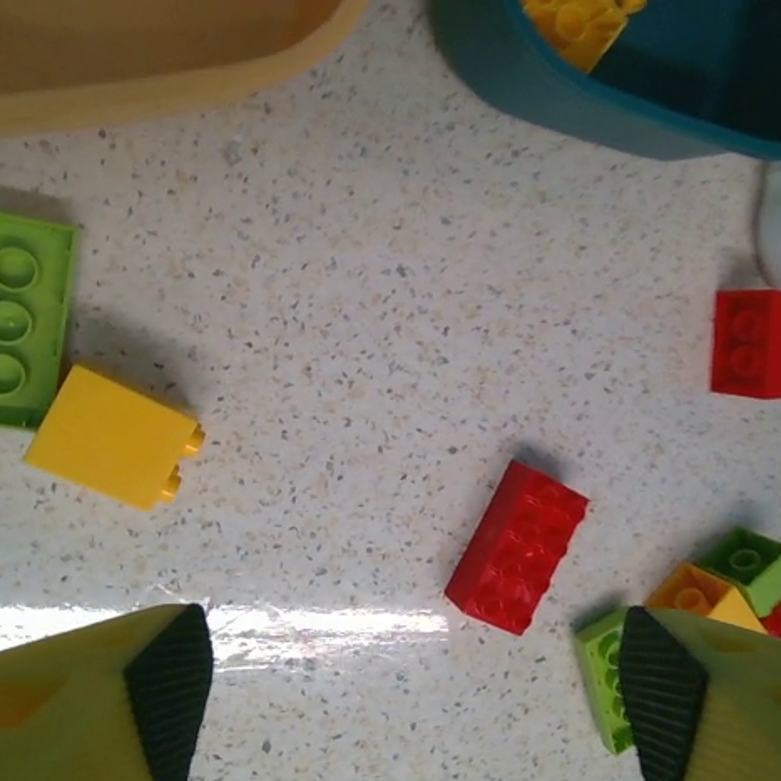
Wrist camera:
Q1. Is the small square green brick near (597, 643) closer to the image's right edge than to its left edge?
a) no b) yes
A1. b) yes

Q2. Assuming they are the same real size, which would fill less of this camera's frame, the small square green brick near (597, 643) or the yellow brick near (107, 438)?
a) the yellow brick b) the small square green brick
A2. b) the small square green brick

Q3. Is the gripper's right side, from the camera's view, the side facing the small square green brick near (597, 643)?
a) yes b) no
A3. a) yes

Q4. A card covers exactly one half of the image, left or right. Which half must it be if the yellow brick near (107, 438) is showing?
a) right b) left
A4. a) right

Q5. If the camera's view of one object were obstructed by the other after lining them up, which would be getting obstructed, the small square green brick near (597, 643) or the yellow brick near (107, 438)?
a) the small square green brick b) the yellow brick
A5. a) the small square green brick

